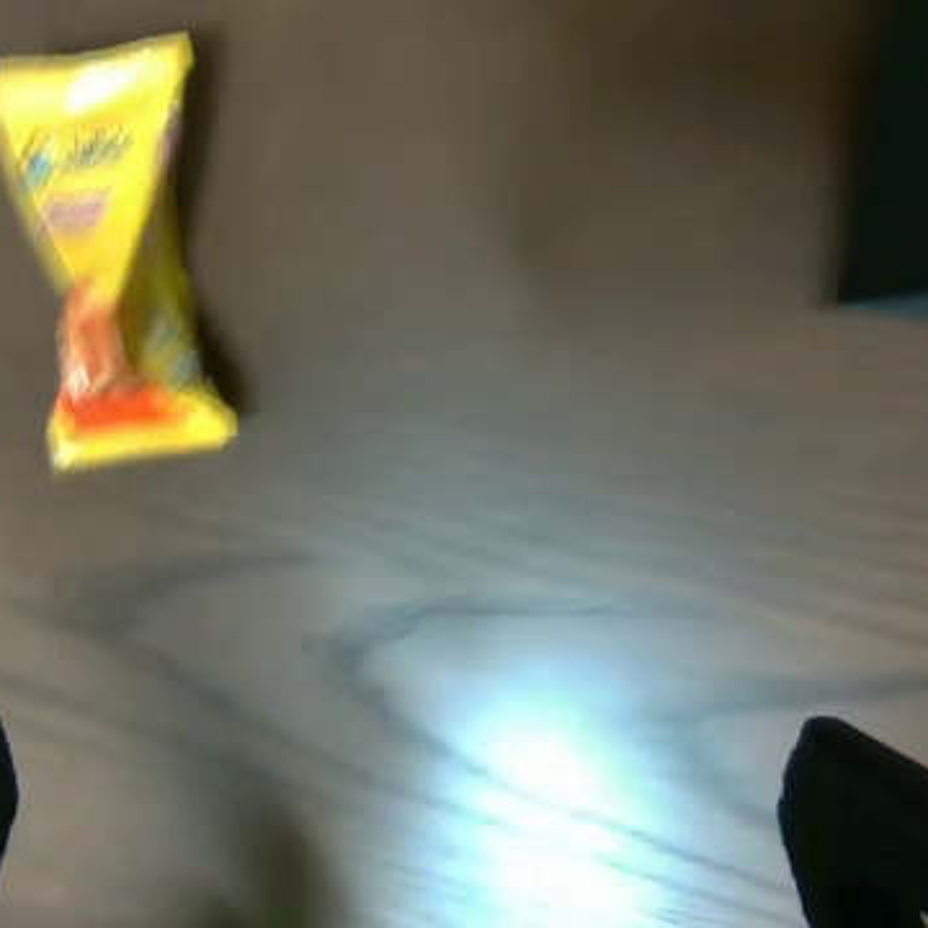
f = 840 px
> Please estimate how far the packet seen at <83, 106> lies ahead of the gripper tips along its pointing axis. Report lengths in centimetres. Just the number.
20.1
> In the wrist camera image, what side-to-side and up-down translation aligns the tool tip with the packet seen at <83, 106> (centimetres)? Just the number. Positive means right and down.
[-9.2, -5.9]
